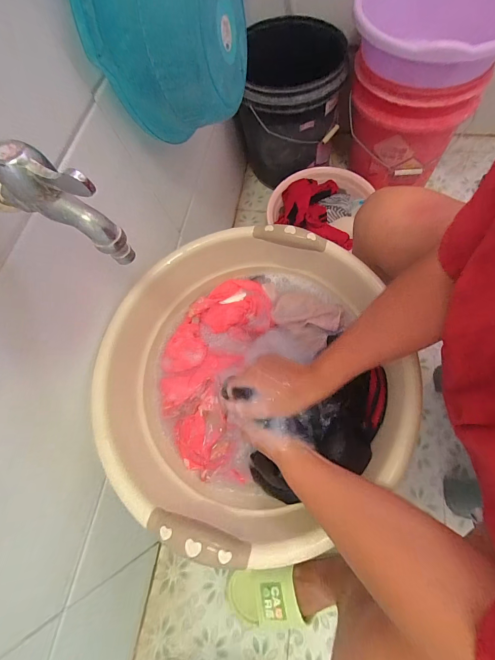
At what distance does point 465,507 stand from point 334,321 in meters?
0.53

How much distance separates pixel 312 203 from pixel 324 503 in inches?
31.07

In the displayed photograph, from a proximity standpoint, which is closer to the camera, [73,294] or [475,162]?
[73,294]

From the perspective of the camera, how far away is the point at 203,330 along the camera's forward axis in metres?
0.54

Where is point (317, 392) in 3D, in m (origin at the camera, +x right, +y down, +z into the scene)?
(0.088, 0.070, 0.382)

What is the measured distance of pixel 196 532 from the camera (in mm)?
380

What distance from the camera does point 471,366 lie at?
0.28 m

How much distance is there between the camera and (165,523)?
38.8cm

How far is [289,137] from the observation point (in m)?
0.78

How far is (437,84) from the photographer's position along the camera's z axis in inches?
22.51

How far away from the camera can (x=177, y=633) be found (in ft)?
2.45

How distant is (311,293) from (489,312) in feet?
0.99

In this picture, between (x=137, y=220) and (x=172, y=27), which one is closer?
(x=172, y=27)

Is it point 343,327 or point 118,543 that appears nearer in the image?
point 343,327

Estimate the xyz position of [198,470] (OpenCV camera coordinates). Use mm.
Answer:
(-65, 196, 498)

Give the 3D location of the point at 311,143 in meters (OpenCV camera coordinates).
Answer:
(0.187, -0.538, 0.813)

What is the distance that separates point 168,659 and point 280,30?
4.920 feet

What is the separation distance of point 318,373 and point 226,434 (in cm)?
19.7

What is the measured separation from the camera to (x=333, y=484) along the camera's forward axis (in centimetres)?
33.1

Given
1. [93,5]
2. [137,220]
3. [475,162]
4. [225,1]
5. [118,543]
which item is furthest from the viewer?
[475,162]

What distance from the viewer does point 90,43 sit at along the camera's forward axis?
32.8 cm

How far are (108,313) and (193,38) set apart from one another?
15.01 inches

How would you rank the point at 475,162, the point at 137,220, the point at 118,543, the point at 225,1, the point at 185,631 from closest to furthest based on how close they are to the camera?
the point at 225,1 → the point at 137,220 → the point at 118,543 → the point at 185,631 → the point at 475,162
